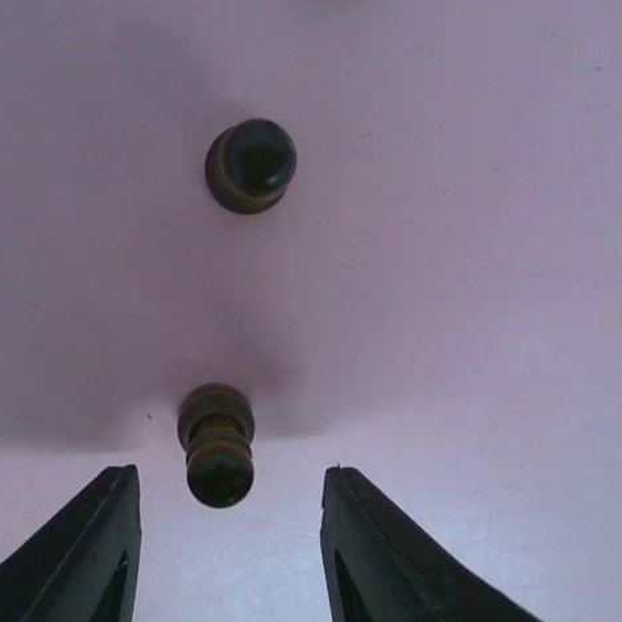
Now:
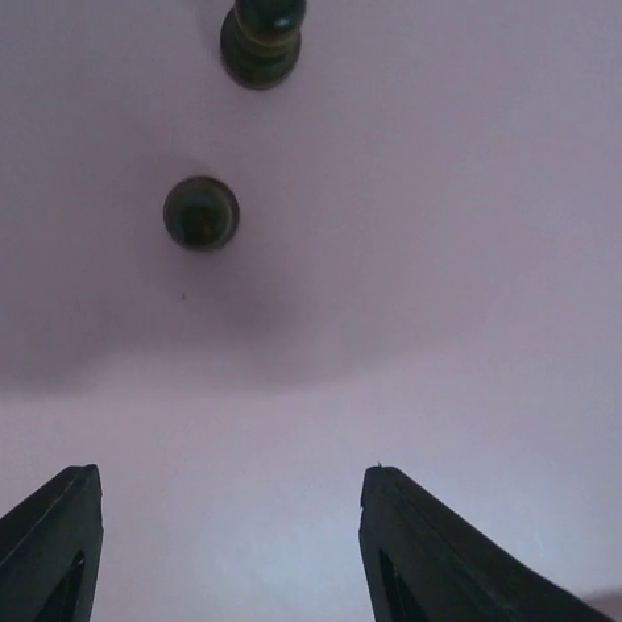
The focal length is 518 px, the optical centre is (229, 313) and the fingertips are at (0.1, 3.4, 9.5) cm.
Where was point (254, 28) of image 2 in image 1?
[241, 183]
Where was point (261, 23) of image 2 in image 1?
[247, 180]
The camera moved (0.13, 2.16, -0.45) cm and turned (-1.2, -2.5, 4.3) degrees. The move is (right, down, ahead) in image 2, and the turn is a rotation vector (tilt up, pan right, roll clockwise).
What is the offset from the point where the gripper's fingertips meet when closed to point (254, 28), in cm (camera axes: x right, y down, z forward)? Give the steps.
Same point in image 1: (241, 183)
Lens distortion: small
With the camera's turn undone = (241, 183) rotated by (1.2, 2.5, -4.3) degrees = (253, 170)
Parallax in y = 170 − 28 = 142 px
Pixels from centre = 170 − 313 = -143 px
Depth = (focal length × move down − pixels from centre × move ahead) / parallax = (518 × 2.16 − (-143) × (-0.45)) / 142 = (1118.88 − 64.35) / 142 = 1054.53 / 142 = 7.4 cm
Right of the camera = (x − centre x) × depth / focal length = (254 − 229) × 7.4 / 518 = 0.4 cm
Down from the camera = (y − centre y) × depth / focal length = (28 − 313) × 7.4 / 518 = -4.1 cm
Offset = (right, down, depth) − fingertips = (0.4, -4.1, 7.4) − (0.1, 3.4, 9.5) = (0.3, -7.5, -2.1) cm
Between the fingers? no
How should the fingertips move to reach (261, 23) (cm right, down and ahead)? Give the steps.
Same point in image 1: (247, 180)
Lens distortion: small
With the camera's turn undone = (247, 180) rotated by (1.2, 2.5, -4.3) degrees = (259, 166)
Parallax in y = 166 − 23 = 143 px
Pixels from centre = 166 − 313 = -147 px
Depth = (focal length × move down − pixels from centre × move ahead) / parallax = (518 × 2.16 − (-147) × (-0.45)) / 143 = (1118.88 − 66.15) / 143 = 1052.73 / 143 = 7.4 cm
Right of the camera = (x − centre x) × depth / focal length = (261 − 229) × 7.4 / 518 = 0.5 cm
Down from the camera = (y − centre y) × depth / focal length = (23 − 313) × 7.4 / 518 = -4.1 cm
Offset = (right, down, depth) − fingertips = (0.5, -4.1, 7.4) − (0.1, 3.4, 9.5) = (0.4, -7.5, -2.1) cm
Between the fingers? no
